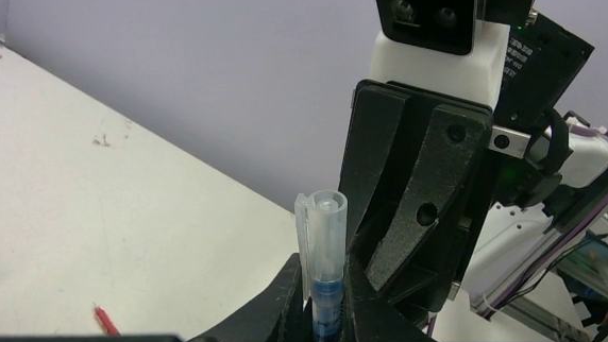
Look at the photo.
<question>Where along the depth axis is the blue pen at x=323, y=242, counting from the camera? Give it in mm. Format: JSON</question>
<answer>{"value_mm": 125}</answer>
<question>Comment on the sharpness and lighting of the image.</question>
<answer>Fairly sharp and evenly lit</answer>
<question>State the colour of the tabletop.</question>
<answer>The tabletop is off-white.</answer>
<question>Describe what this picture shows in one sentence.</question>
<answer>A black gripper holds a translucent capped pen-like object with a blue lower part above a white table, with a robot arm at the right and a small red object on the table.</answer>
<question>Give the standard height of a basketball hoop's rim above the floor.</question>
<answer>10 feet (about 3.05 m)</answer>
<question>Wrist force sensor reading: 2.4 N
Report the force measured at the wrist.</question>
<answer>2.4 N</answer>
